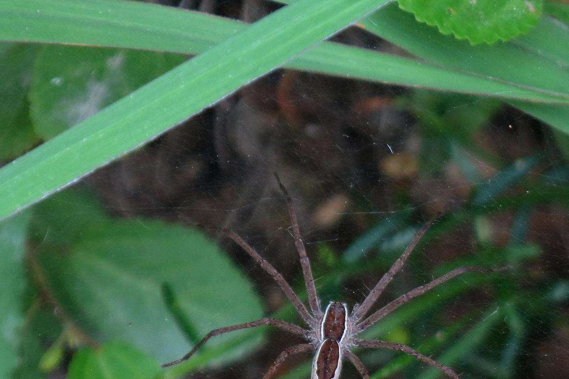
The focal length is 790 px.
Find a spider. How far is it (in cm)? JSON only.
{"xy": [332, 338], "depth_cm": 11.1}
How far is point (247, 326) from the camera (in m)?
0.113
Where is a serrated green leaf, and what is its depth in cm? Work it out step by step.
Position in the image: (145, 283)
Endpoints: (36, 238), (260, 334)
Size in pixels = sqrt((260 - 36)^2 + (334 - 238)^2) = 244 px
True size: about 3.5 cm
Depth = focal length * true size / size in pixels = 790 * 3.5 / 244 = 11.3 cm
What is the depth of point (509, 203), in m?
0.113
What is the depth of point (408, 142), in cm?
11.5
